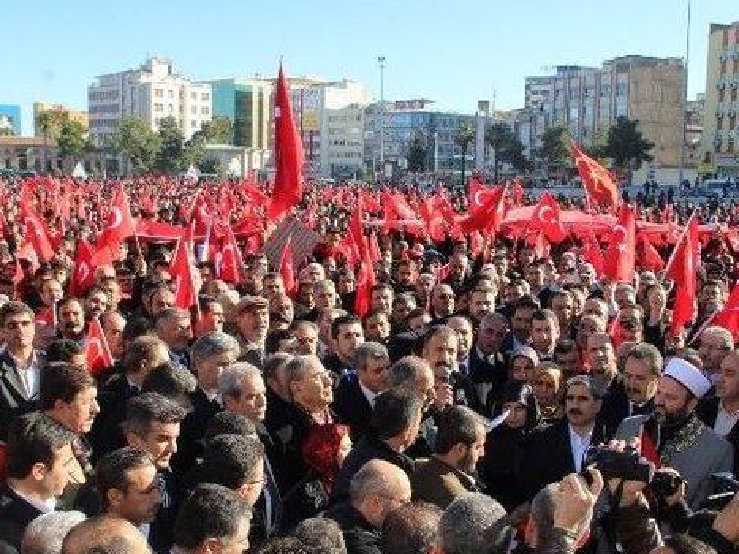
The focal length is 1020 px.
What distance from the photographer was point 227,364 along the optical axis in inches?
228

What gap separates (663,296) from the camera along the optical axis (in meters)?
9.58

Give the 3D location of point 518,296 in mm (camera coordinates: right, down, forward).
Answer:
(1385, 184, 9558)

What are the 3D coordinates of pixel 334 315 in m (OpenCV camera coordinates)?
(-0.27, 0.30, 7.85)

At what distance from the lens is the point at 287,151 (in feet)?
38.7

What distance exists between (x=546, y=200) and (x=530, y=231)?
1.96ft

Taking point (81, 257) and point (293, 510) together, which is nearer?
point (293, 510)

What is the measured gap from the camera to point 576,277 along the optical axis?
11.2 m

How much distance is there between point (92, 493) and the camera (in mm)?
4171

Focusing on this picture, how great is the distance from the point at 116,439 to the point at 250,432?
3.99 ft

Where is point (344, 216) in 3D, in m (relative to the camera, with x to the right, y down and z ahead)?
(-0.56, -1.34, 22.52)

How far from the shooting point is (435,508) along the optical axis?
3.49 metres

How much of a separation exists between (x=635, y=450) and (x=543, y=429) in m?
1.48

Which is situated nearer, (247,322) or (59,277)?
(247,322)

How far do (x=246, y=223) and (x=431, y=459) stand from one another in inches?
505

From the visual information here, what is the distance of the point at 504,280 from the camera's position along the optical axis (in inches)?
441

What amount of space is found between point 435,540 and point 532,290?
26.6ft

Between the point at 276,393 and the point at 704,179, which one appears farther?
the point at 704,179

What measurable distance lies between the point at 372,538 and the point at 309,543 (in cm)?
53

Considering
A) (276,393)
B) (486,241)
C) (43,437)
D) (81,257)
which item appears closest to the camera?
(43,437)

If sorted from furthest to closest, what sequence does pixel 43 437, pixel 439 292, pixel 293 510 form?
pixel 439 292
pixel 293 510
pixel 43 437

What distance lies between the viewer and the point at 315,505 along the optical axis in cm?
475

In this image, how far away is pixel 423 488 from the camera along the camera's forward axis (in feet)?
13.8
